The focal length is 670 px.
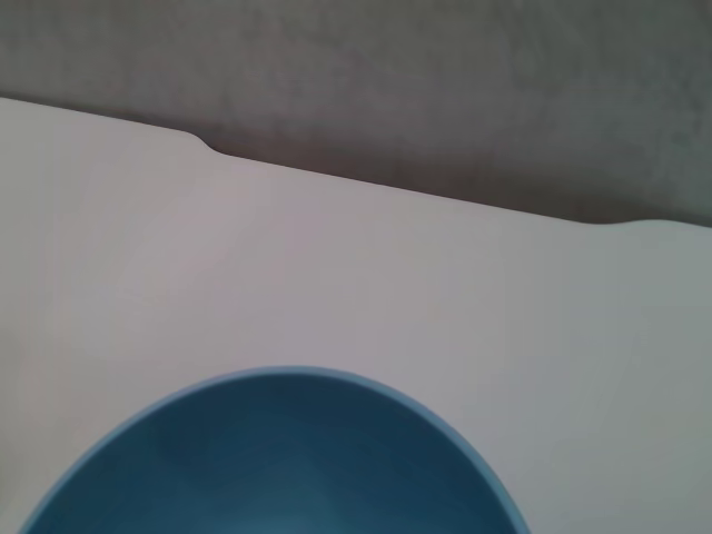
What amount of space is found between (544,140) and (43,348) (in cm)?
36.4

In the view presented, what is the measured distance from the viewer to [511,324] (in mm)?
412

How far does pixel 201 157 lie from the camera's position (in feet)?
1.938

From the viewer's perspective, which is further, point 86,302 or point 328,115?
point 328,115

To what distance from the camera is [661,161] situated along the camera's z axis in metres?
0.477

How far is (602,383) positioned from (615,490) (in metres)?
0.069

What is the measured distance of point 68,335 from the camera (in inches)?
16.18

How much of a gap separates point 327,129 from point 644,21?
25.2cm

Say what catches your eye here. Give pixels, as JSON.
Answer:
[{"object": "bowl", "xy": [277, 462]}]

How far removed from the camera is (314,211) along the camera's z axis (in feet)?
1.698

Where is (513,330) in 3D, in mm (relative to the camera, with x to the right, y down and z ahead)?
(90, 38, 407)

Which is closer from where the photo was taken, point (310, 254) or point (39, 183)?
point (310, 254)

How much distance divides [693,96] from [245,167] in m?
0.342

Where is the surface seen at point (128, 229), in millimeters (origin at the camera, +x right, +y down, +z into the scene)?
(-175, -29, 503)

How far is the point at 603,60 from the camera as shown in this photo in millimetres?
447

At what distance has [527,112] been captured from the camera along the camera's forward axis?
489 millimetres

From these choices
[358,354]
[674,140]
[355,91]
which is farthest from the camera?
[355,91]

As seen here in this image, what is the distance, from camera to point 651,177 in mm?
487
